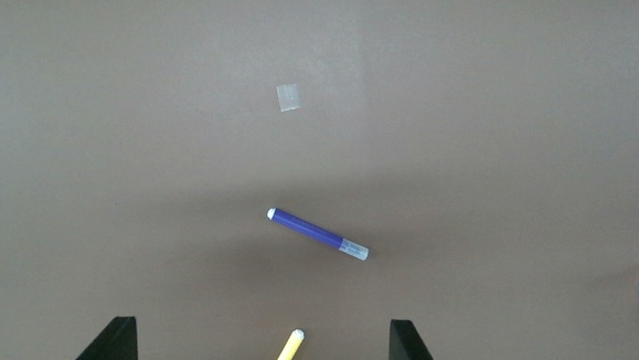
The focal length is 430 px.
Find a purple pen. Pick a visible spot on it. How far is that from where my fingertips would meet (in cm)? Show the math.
Where the fingertips would meet: pixel (264, 328), depth ≈ 16.4 cm
Purple pen: pixel (277, 214), depth ≈ 52.9 cm
Ahead = object depth - fingertip depth = 52.9 - 16.4 = 36.5 cm
Right of the fingertips ≈ -0.7 cm
Down from the fingertips ≈ -0.3 cm
Distance = √(ahead² + right² + down²) = √(36.5² + (-0.7)² + (-0.3)²) = 36.5 cm
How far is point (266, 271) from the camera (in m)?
0.540
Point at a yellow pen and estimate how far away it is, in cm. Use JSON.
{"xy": [296, 338], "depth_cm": 54.0}
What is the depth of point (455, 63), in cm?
50.6
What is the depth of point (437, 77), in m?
0.508
